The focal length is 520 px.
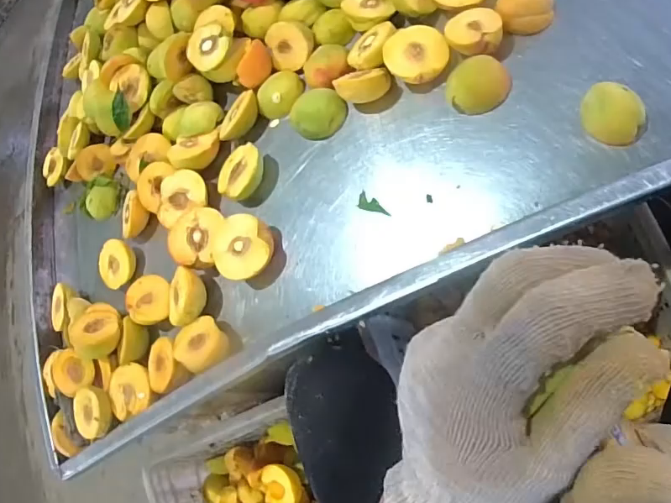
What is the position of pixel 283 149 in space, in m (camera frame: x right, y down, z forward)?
(-0.064, -0.116, 0.586)

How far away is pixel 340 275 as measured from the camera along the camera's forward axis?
0.509 m

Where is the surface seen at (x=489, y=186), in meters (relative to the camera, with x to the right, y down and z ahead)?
(0.139, -0.061, 0.461)

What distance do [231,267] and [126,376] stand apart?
0.198 metres

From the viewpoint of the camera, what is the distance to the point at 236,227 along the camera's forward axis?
536mm

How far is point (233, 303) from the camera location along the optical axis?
56.6 centimetres

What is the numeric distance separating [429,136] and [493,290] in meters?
0.355

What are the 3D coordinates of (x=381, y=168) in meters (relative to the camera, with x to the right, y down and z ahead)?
(0.044, -0.083, 0.516)

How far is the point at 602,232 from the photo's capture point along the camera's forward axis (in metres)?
0.653

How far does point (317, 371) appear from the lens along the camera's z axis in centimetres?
43.8

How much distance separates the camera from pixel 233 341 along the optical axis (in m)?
0.552

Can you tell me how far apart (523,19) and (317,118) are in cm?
23.5

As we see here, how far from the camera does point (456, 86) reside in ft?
1.571

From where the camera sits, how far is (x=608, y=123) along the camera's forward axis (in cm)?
40.4

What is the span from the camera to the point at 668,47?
0.412m
